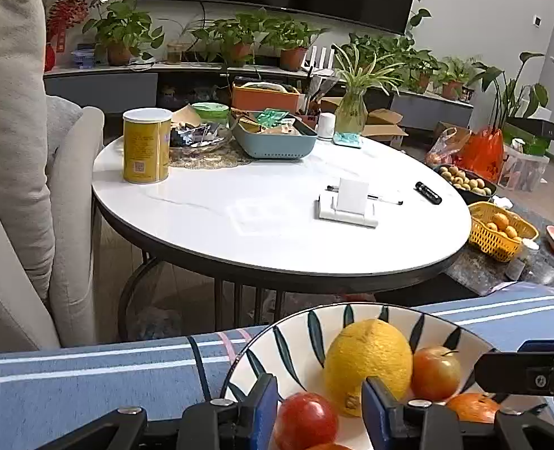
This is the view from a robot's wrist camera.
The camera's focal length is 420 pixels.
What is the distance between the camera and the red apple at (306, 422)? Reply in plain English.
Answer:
From where the picture was taken, the red apple at (306, 422) is about 6.7 inches away.
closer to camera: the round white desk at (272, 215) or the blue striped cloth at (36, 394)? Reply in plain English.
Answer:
Between the round white desk at (272, 215) and the blue striped cloth at (36, 394), the one more in the foreground is the blue striped cloth.
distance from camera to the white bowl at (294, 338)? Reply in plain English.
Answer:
The estimated depth of the white bowl at (294, 338) from the camera is 8.9 inches.
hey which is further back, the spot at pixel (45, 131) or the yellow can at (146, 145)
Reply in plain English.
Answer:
In this photo, of the spot at pixel (45, 131) and the yellow can at (146, 145), the more distant one is the yellow can at (146, 145).
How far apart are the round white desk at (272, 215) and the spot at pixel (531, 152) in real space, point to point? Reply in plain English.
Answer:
As the crow flies, the round white desk at (272, 215) to the spot at pixel (531, 152) is 96.7 inches.
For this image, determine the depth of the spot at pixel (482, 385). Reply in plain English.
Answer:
In camera coordinates, the spot at pixel (482, 385) has a depth of 6.4 inches.
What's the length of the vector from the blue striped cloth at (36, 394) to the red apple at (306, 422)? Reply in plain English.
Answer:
Measured point to point, the blue striped cloth at (36, 394) and the red apple at (306, 422) are 5.8 inches apart.
